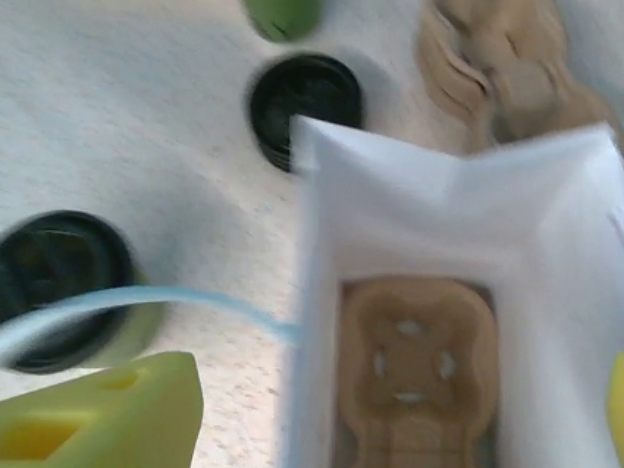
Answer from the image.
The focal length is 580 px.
### If the camera panned right, would the brown pulp cup carrier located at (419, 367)'s distance from the centre of the view grow?
[a] no
[b] yes
a

### If you numbered the black lid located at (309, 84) and the brown pulp cup carrier from left to right, which would get number 1: the brown pulp cup carrier or the black lid?
[a] the black lid
[b] the brown pulp cup carrier
a

### Sorting by position in the frame with the highest in the image listed first, which of the black lid or the brown pulp cup carrier comes first?
[a] the brown pulp cup carrier
[b] the black lid
b

